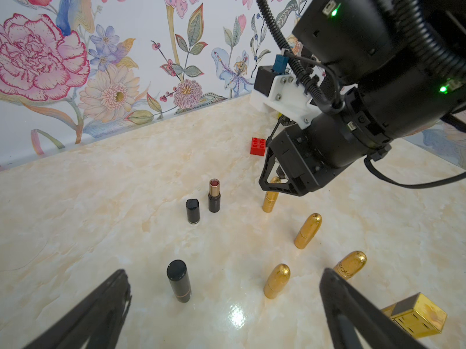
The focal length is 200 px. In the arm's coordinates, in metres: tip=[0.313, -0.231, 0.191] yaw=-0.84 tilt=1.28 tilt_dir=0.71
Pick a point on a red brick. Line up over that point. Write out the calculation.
Red brick: pixel (258, 146)
Where the gripper would land: (216, 343)
Error right in the picture ≈ 0.085 m
Error up in the picture ≈ 0.320 m
Picture right, in the arm's axes = (cos(yaw), sin(yaw)) = (cos(-0.84), sin(-0.84)) = (0.667, -0.745)
Picture up, in the arm's axes = (-sin(yaw), cos(yaw)) = (0.745, 0.667)
Move = error right × picture right + error up × picture up = 0.085 × (0.667, -0.745) + 0.320 × (0.745, 0.667) = (0.295, 0.150) m
Goal = tip + move = (0.313, -0.231) + (0.295, 0.150) = (0.608, -0.081) m
Distance to move = √(0.295² + 0.150²) = 0.331 m
Already lined up (within 0.02 m)? 0.331 ≥ 0.02, so no
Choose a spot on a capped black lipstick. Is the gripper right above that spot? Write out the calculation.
Capped black lipstick: pixel (179, 281)
Where the gripper would land: (216, 343)
Error right in the picture ≈ -0.039 m
Error up in the picture ≈ 0.035 m
Picture right, in the arm's axes = (cos(yaw), sin(yaw)) = (cos(-0.84), sin(-0.84)) = (0.667, -0.745)
Picture up, in the arm's axes = (-sin(yaw), cos(yaw)) = (0.745, 0.667)
Move = error right × picture right + error up × picture up = -0.039 × (0.667, -0.745) + 0.035 × (0.745, 0.667) = (0.000, 0.052) m
Goal = tip + move = (0.313, -0.231) + (0.000, 0.052) = (0.313, -0.179) m
Distance to move = √(0.000² + 0.052²) = 0.052 m
Lined up (within 0.02 m)? 0.052 ≥ 0.02, so no
